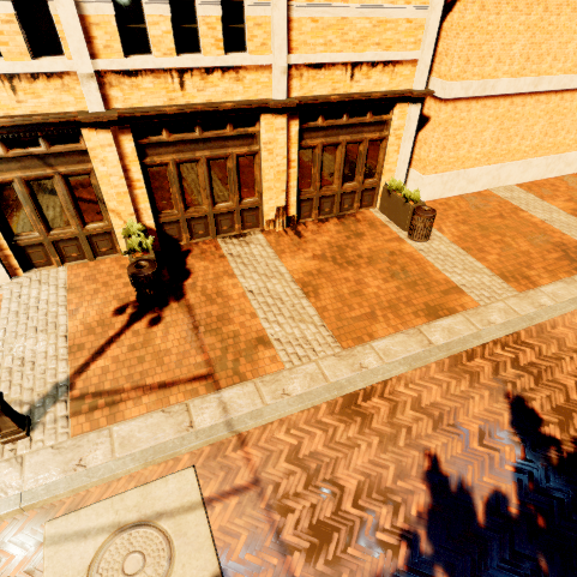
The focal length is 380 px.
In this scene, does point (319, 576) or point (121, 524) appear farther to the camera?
point (121, 524)

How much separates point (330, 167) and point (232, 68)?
378 cm

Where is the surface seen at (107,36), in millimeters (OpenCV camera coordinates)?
(-3302, -4582, 7711)

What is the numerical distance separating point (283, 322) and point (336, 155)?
5520 mm

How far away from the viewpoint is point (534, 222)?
39.8 ft

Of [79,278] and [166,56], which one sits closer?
[166,56]

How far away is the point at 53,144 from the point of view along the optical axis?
8.49 meters

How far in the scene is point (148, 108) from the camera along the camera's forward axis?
27.7 feet

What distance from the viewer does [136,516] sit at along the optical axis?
5.34m

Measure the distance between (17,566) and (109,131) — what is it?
7669mm

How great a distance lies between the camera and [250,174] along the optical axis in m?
10.6

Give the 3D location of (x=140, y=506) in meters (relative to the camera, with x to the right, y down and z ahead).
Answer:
(-2.13, 3.19, 5.44)

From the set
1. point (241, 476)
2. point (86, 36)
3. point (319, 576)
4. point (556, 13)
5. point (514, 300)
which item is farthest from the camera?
point (556, 13)

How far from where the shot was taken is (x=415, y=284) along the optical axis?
9.49 meters

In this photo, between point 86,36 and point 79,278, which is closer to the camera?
point 86,36

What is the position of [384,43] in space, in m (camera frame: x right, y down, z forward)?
(2.35, -5.84, 9.70)

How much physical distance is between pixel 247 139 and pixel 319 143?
1.99 meters

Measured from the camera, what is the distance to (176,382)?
709 cm

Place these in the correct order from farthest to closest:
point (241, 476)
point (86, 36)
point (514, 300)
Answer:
point (514, 300) > point (86, 36) > point (241, 476)

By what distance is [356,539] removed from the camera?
5.07m

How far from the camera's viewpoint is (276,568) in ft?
15.8

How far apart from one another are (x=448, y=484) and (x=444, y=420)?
118cm

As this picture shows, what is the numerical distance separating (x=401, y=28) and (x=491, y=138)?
17.3 feet
